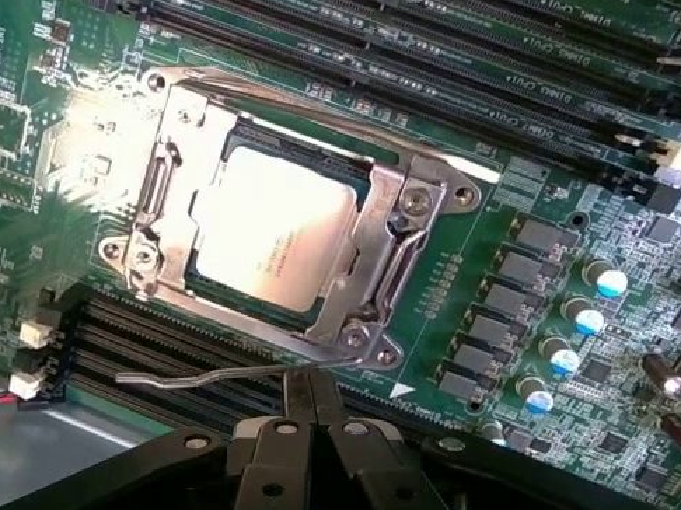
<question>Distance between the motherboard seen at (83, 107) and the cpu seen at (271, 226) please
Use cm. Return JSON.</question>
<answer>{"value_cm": 6.8}</answer>
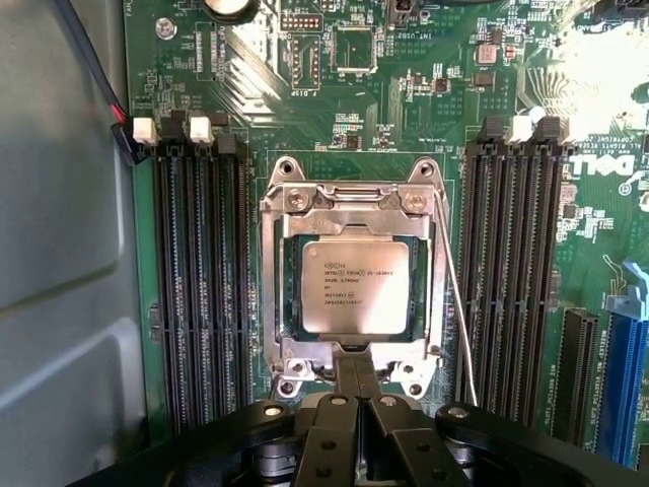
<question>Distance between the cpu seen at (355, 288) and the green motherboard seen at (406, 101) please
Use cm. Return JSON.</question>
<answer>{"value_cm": 7.6}</answer>
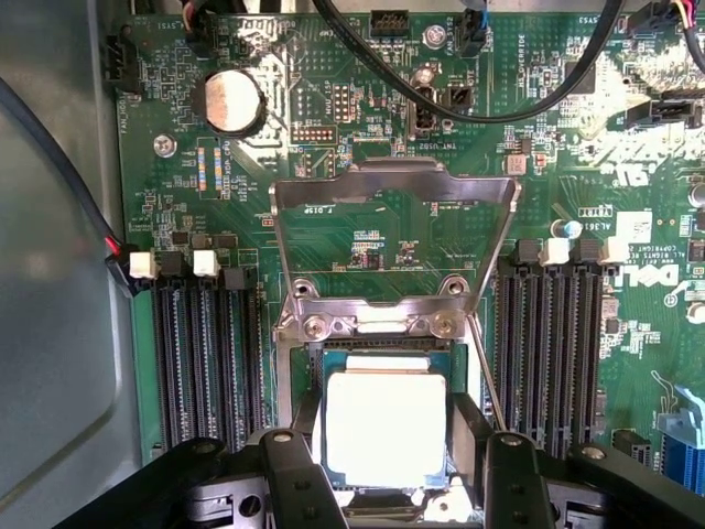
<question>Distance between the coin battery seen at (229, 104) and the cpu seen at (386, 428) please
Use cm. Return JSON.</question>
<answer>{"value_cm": 11.8}</answer>
